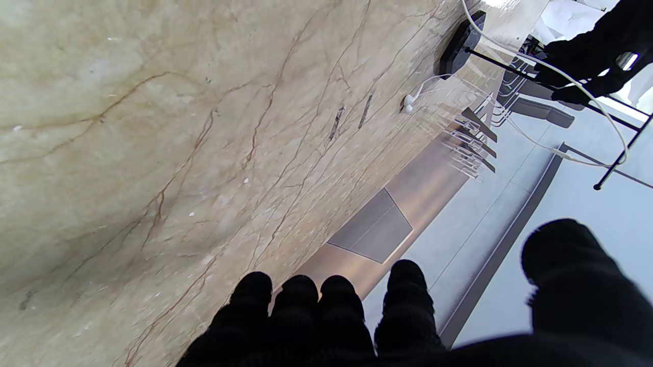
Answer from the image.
Q1. Determine whether the point at column 635, row 41 or the point at column 253, row 75 is closer to the camera.
a: the point at column 253, row 75 b: the point at column 635, row 41
A1. a

Q2. From where the camera is, is the point at column 207, row 129 the more distant one compared to the point at column 155, row 282?
a: Yes b: No
A2. b

Q3. Can you tell me which is farther away, the point at column 53, row 196 or the point at column 470, row 119?
a: the point at column 53, row 196 b: the point at column 470, row 119
A3. b

